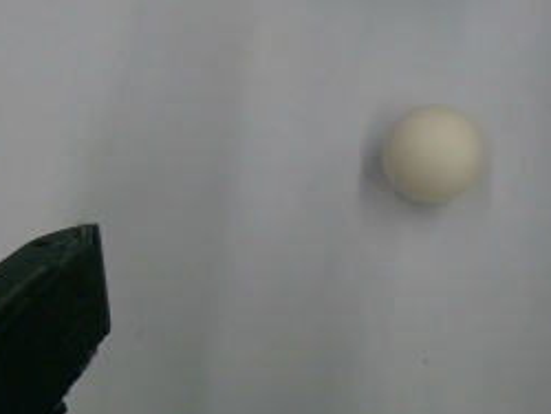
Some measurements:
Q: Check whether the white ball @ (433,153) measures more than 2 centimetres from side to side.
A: yes
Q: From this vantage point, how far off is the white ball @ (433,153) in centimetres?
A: 17.9
